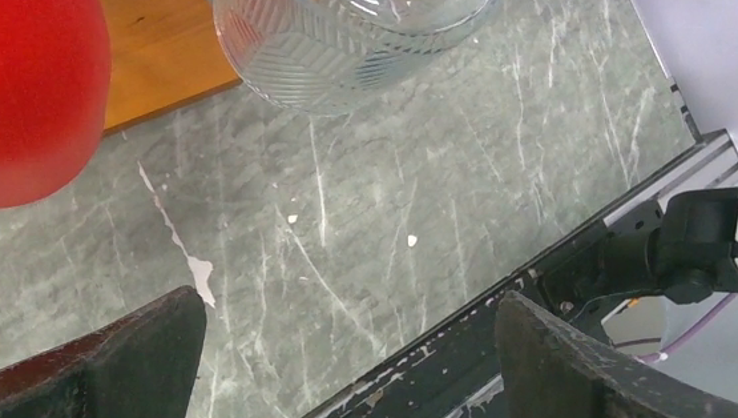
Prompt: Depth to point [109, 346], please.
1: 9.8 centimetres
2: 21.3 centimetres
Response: 1

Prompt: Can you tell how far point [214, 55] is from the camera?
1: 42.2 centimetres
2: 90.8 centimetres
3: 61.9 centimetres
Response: 1

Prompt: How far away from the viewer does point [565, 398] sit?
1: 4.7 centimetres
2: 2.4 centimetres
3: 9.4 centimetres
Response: 3

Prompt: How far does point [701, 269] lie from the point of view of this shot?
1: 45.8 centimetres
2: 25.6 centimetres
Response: 1

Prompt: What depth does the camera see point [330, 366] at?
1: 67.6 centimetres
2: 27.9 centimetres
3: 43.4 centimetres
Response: 3

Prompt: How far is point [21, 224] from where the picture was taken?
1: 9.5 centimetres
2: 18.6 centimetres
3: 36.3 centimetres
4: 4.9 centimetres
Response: 3

